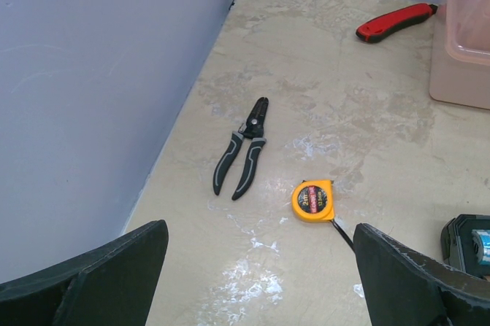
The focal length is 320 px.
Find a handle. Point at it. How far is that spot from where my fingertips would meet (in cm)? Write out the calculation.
Where the fingertips would meet: pixel (260, 228), depth ≈ 14.8 cm
Handle: pixel (257, 144), depth ≈ 47.8 cm
Forward = object depth − fingertip depth = 47.8 − 14.8 = 33.0 cm
Right of the fingertips ≈ -2.0 cm
Down from the fingertips ≈ -7.4 cm
Total distance = √(forward² + right² + down²) = √(33.0² + (-2.0)² + (-7.4)²) = 33.9 cm
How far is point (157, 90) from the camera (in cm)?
48.9
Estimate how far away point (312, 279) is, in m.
0.408
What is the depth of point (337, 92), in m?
0.514
